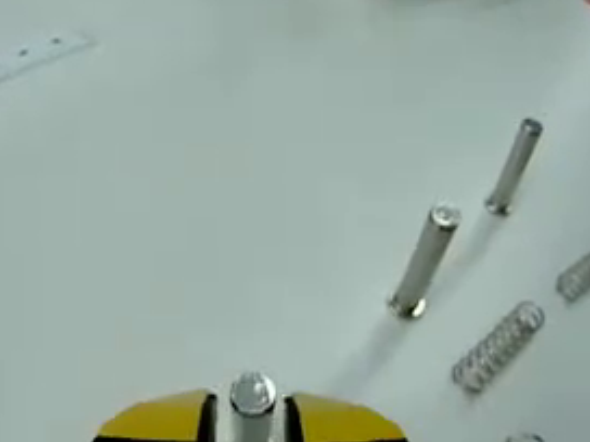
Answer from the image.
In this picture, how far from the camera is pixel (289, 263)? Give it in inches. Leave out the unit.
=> 8.5
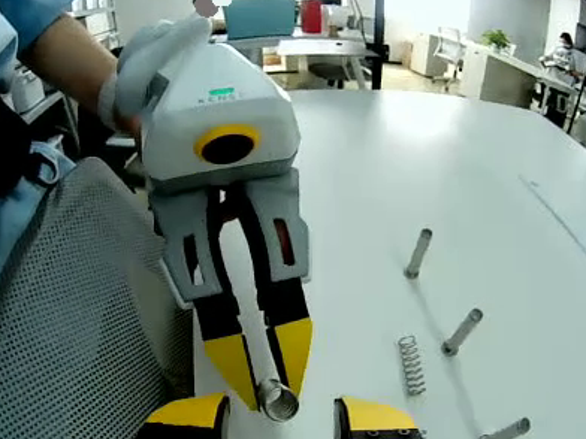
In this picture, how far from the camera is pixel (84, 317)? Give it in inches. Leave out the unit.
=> 7.8
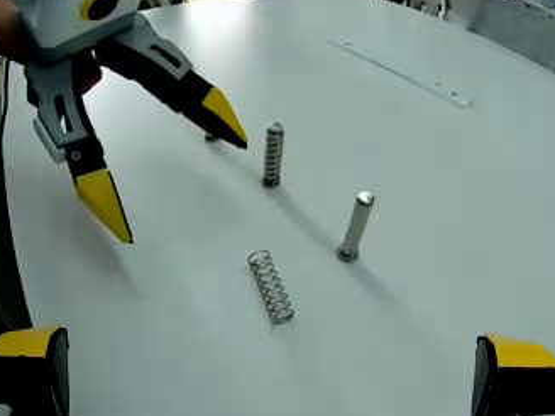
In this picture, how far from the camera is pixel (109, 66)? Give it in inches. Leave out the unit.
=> 8.9
